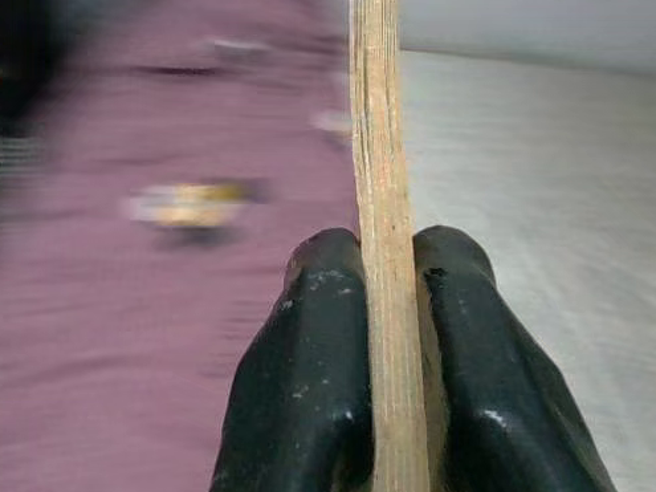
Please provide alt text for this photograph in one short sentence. Two black gripper fingers hold a thin, tan, streaked object upright beside a purplish cloth.
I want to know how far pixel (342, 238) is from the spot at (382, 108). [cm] 2.9 centimetres
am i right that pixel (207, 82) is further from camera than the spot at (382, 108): yes
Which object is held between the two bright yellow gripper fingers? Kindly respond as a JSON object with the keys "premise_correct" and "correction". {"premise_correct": false, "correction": "The gripper fingers are black, not bright yellow; they hold a thin, tan, streaked object."}
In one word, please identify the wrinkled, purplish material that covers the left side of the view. Fabric
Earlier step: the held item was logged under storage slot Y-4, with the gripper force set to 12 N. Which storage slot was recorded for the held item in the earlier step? Storage slot Y-4
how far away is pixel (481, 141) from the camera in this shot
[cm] 89.4 centimetres
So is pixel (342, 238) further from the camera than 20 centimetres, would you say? no
